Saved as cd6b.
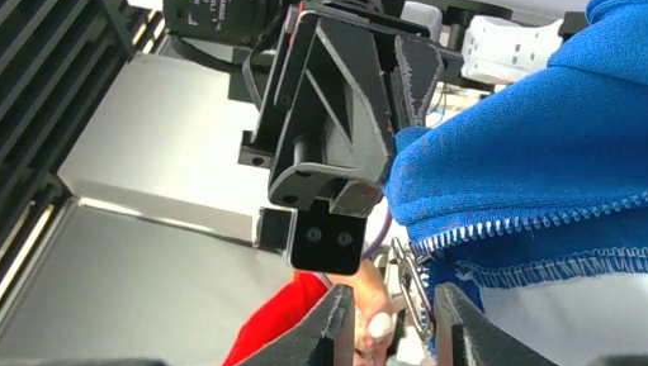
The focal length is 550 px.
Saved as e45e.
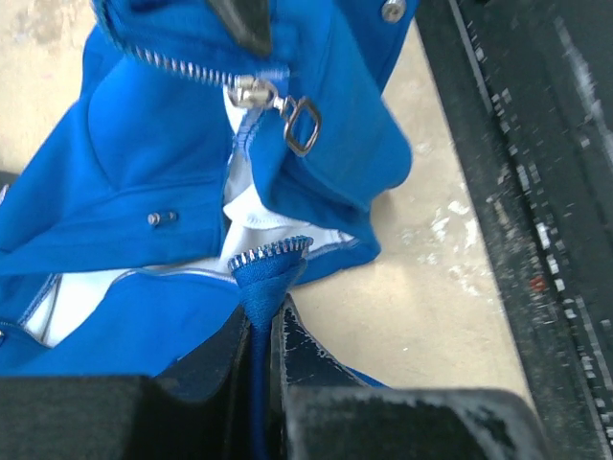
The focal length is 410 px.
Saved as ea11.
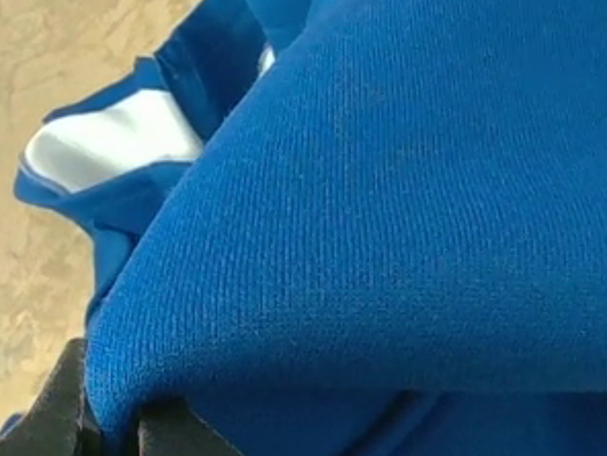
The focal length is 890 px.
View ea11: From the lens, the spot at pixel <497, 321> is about 15.7 cm away.
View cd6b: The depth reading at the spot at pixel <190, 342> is 253.5 cm.
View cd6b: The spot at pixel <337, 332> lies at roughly 11.0 cm from the camera.
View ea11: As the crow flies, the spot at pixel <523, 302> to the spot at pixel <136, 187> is 43.0 cm.
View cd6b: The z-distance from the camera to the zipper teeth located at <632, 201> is 12.9 cm.
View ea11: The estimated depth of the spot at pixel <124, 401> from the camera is 11.3 cm.
